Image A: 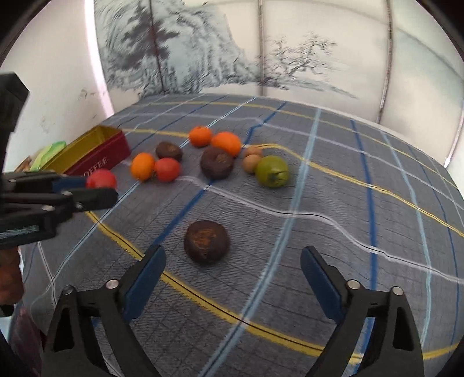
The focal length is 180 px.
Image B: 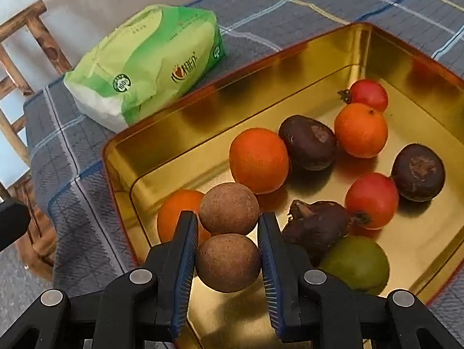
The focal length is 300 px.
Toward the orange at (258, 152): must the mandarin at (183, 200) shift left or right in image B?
Right
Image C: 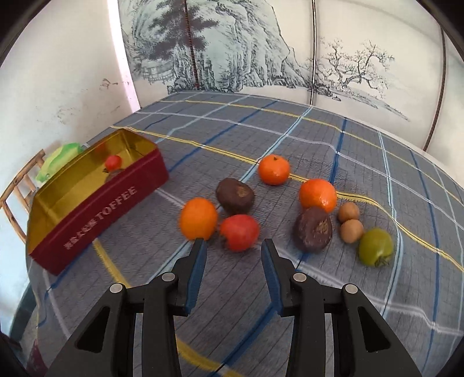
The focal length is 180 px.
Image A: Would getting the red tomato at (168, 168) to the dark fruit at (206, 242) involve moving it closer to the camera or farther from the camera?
Closer
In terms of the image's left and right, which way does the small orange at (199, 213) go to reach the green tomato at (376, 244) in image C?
Right
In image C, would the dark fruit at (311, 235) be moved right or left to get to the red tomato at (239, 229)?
Left
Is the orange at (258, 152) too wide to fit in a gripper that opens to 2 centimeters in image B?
Yes
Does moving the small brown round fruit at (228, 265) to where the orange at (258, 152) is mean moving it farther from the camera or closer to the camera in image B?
Farther
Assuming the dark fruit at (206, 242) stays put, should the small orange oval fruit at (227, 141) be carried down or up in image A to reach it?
Down
